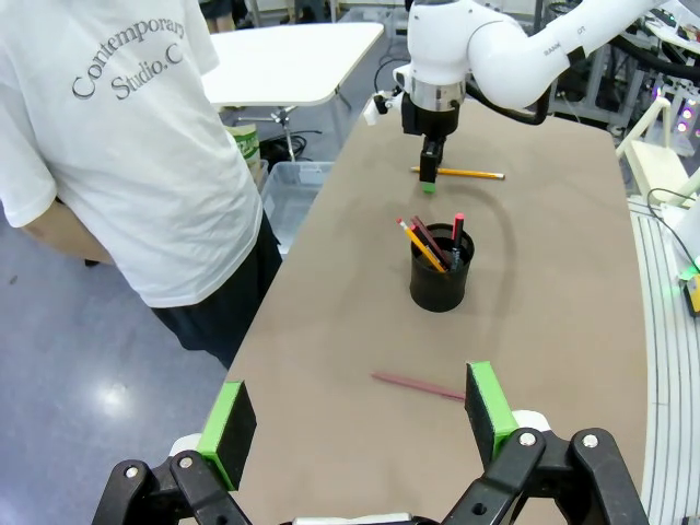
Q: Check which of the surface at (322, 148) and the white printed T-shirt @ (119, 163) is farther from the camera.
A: The surface at (322, 148).
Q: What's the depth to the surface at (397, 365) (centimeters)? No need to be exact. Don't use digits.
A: Fifty-two centimetres.
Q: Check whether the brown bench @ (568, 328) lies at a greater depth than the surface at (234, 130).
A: No.
